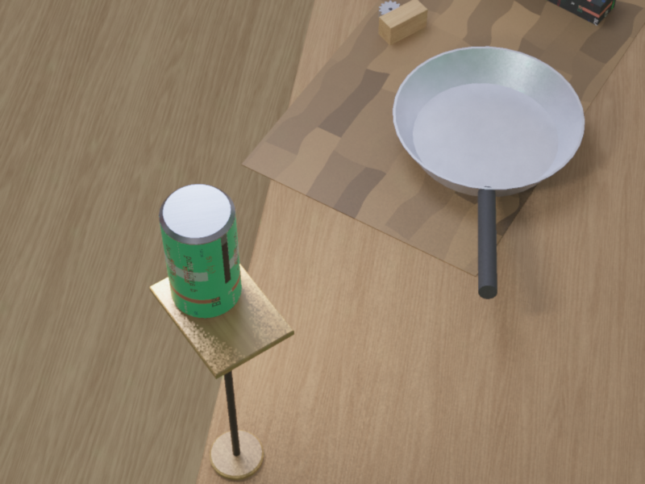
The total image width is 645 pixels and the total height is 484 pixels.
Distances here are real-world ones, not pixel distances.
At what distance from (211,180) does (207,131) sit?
13.8 cm

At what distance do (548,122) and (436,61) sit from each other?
6.48 inches

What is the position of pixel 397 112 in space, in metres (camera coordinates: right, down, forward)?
(0.094, -0.163, 1.764)

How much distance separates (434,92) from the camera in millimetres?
1829

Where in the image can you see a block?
(402,22)

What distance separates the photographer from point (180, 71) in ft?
10.255

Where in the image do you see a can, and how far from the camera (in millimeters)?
[201,250], 1196 millimeters

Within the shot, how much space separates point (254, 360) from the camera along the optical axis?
159.5cm

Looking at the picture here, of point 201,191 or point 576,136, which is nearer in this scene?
point 201,191

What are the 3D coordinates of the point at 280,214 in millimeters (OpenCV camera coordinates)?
(-51, -34, 1722)

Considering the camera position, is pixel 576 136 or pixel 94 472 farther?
pixel 94 472

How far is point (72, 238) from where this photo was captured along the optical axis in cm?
284.8

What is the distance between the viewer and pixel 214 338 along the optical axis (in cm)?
127.2

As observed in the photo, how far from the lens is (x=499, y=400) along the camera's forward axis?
1.563m

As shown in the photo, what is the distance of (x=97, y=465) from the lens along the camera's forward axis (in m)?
2.539

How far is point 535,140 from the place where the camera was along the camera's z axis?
1.784 m

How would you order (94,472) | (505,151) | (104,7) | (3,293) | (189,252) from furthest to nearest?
(104,7), (3,293), (94,472), (505,151), (189,252)

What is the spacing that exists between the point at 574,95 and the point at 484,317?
0.337m

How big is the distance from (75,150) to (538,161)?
1466 mm
